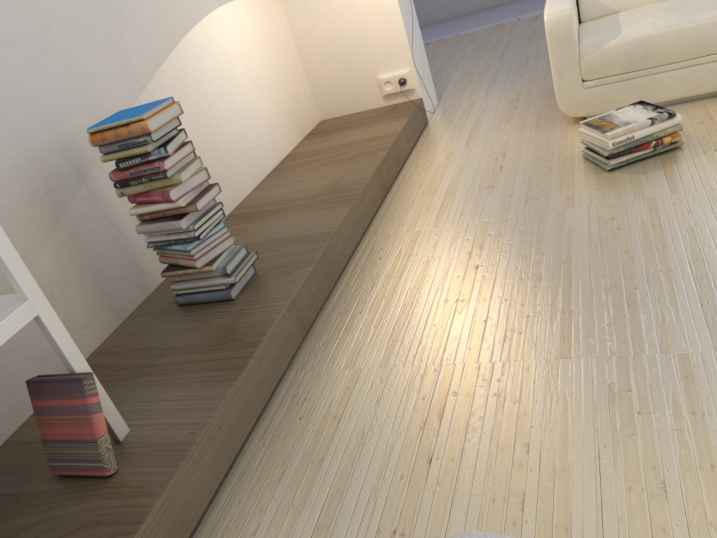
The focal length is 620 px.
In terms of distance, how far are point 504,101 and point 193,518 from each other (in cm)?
313

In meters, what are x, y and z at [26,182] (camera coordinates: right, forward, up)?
(-1.08, 2.02, 0.28)

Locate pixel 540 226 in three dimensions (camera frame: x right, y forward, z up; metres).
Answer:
(0.69, 2.34, 0.16)

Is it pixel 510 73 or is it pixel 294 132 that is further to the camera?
pixel 510 73

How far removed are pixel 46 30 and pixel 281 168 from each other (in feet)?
4.83

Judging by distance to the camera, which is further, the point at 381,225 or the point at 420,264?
the point at 381,225

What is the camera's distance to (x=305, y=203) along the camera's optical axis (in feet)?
9.33

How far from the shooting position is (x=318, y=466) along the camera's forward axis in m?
1.60

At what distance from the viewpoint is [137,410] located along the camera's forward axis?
1.78 m

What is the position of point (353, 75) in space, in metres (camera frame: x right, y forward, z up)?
(-0.03, 3.91, 1.22)

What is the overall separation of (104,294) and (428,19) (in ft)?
19.6

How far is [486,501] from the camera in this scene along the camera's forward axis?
4.45 ft

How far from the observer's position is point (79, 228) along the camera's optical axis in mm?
2194

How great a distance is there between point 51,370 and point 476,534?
6.51ft

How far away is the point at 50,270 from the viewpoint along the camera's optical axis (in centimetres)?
207

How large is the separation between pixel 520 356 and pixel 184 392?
37.9 inches

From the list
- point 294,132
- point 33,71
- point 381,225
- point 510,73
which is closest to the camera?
point 33,71

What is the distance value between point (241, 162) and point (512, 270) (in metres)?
1.65

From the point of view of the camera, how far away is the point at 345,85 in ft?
13.0

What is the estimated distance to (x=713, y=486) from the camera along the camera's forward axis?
1228mm

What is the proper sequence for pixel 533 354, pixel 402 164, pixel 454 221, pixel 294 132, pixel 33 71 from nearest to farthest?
1. pixel 533 354
2. pixel 33 71
3. pixel 454 221
4. pixel 402 164
5. pixel 294 132

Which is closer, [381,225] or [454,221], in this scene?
[454,221]

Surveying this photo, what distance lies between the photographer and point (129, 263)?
240cm
